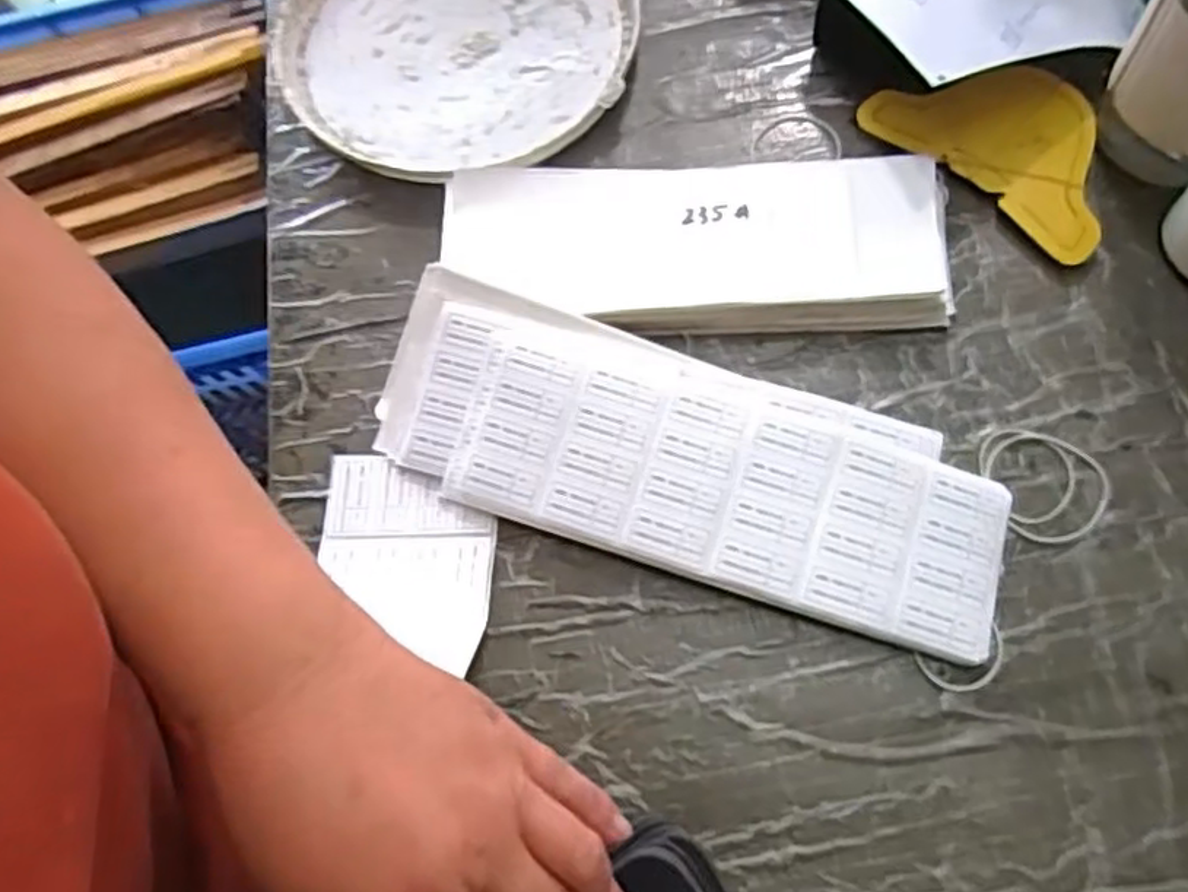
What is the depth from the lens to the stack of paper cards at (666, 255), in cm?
47.6
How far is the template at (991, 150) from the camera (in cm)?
49.8
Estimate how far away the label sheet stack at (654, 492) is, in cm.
42.9
